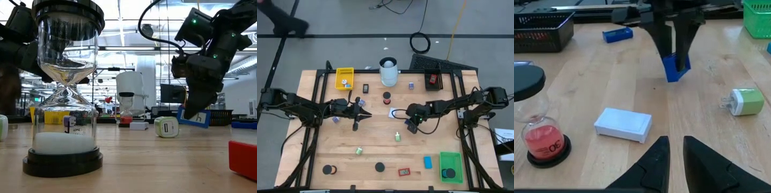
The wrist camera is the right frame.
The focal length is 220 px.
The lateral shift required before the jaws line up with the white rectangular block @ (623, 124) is 2 in to the left.
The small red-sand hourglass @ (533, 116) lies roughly 6 in from the fingertips.
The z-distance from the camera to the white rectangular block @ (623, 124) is 10 in.
